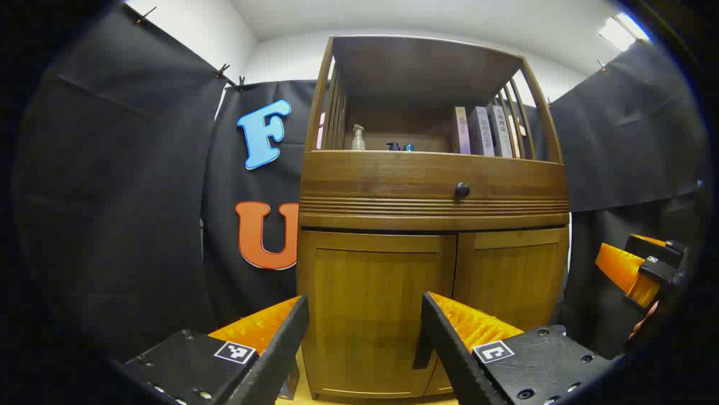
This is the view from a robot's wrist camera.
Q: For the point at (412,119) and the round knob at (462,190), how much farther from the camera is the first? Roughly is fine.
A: around 18 inches
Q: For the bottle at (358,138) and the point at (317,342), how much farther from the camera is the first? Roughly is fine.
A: around 15 inches
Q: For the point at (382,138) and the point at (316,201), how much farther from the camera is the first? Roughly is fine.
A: around 17 inches
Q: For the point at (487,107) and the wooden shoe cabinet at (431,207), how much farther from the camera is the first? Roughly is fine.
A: around 12 inches
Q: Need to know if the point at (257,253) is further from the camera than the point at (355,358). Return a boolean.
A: true
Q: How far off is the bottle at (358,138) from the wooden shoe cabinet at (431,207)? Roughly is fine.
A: around 19 inches
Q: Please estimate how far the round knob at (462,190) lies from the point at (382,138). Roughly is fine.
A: around 21 inches
